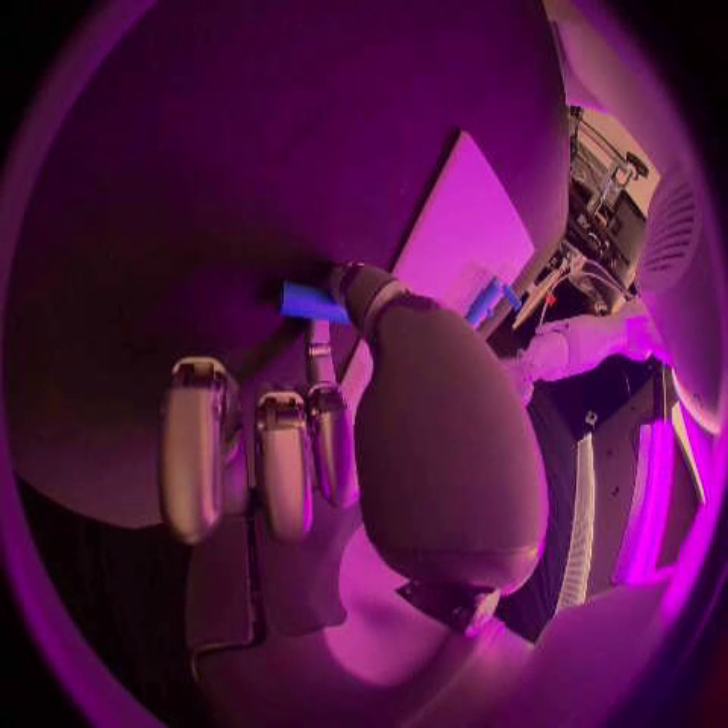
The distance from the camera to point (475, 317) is 242 millimeters.
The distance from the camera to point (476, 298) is 230 millimeters.
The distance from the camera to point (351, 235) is 106 millimeters.
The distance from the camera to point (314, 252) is 102 millimeters.
